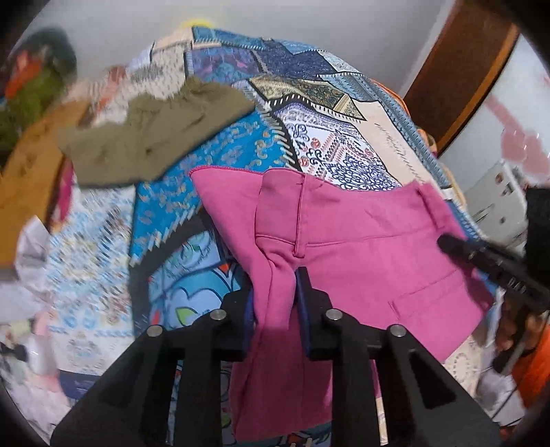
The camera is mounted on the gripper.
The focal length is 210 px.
The picture puts the point at [398, 255] at a depth of fourteen centimetres.
In camera coordinates, the point at [210, 224] has a depth of sixteen centimetres.
The estimated depth of the point at [278, 245] from the camera is twelve centimetres.
The vector from the point at [398, 255] to the point at [391, 307] has a length of four centimetres.
Relative to the camera, the point at [263, 157] sits at a depth of twenty centimetres.
